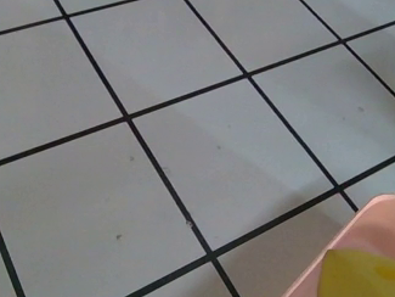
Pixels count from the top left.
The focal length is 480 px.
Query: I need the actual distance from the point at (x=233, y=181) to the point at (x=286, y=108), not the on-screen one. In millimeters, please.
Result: 76 millimeters
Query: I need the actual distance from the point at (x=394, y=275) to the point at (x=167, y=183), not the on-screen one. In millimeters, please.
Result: 212 millimeters
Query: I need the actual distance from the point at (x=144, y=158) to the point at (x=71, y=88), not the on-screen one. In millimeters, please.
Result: 70 millimeters
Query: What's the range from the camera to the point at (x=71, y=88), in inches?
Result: 12.2 inches
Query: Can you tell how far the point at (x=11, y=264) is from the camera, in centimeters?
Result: 24.3 centimeters
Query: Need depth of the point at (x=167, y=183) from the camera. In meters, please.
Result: 0.292 meters
